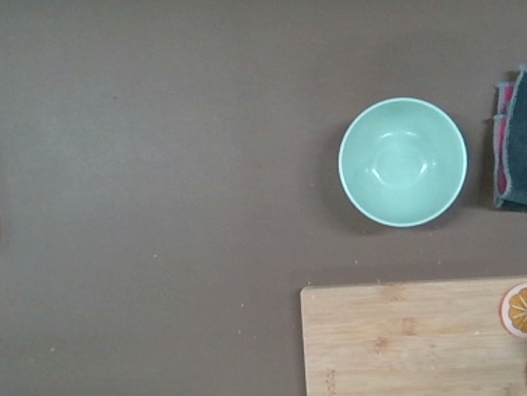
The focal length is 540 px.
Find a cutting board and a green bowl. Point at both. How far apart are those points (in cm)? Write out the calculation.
Cutting board: at (411, 363), depth ≈ 56.2 cm
Green bowl: at (402, 154), depth ≈ 54.4 cm
Offset across the image ≈ 21.5 cm
Depth offset = 56.2 - 54.4 = 1.8 cm
Distance = √(offset across the image² + depth offset²) = √(21.5² + 1.8²) = 21.6 cm
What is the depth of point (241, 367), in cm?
58.3
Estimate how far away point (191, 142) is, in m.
0.563
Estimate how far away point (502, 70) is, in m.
0.546
